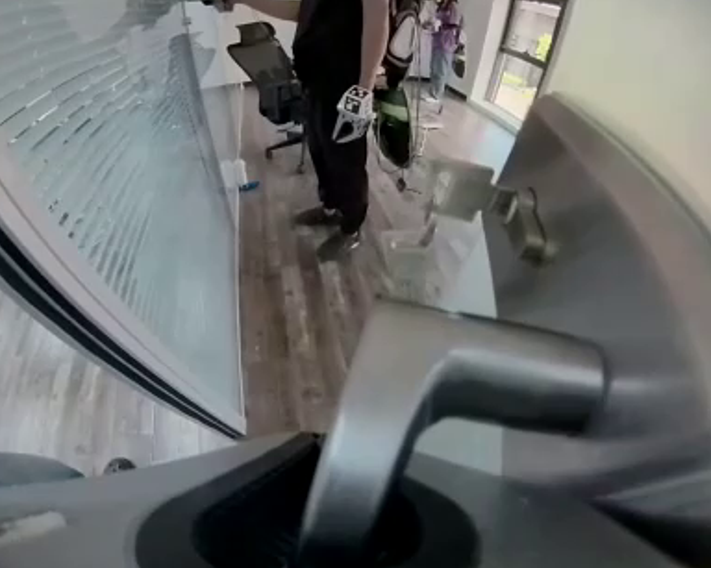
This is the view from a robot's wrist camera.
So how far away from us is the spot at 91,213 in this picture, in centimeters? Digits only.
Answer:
30.3
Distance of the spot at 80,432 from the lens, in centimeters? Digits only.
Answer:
72.4
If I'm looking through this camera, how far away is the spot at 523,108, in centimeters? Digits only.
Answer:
323.1
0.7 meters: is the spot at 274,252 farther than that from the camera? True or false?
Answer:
True.
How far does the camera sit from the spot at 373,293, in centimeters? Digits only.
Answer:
138.8
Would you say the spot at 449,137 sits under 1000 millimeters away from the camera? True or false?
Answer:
False.
